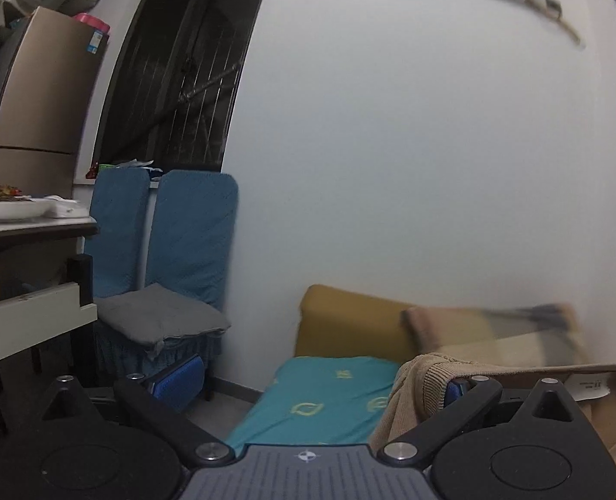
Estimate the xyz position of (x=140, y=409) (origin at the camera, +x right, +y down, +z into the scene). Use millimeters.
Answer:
(-44, 41, 68)

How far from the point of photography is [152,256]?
1.133m

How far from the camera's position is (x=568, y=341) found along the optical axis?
0.700 metres

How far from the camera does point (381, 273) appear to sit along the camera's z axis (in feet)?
3.358

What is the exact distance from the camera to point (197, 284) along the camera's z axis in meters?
1.104

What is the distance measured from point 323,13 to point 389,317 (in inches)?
44.81

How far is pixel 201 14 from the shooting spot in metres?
1.263

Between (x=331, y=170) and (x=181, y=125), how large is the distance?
2.454 feet

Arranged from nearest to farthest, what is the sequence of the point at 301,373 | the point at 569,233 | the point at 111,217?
the point at 301,373 → the point at 569,233 → the point at 111,217

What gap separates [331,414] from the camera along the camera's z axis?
1.877ft

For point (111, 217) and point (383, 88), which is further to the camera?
point (111, 217)

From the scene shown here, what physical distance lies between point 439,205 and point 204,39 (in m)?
1.296

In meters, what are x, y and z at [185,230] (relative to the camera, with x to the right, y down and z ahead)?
(-0.445, -0.076, 1.105)

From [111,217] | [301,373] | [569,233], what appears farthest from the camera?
[111,217]

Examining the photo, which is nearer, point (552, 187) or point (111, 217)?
point (552, 187)

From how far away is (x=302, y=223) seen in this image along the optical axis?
1.074 m

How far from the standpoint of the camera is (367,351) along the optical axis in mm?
880

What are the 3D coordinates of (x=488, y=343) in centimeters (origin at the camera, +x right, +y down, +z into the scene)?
(47.0, 23.5, 71.3)

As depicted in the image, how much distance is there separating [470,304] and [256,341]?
0.775m

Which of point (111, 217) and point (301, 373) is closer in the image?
point (301, 373)

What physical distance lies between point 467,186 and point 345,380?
71.8cm

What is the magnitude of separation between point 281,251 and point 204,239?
10.98 inches

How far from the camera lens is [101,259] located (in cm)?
115.9
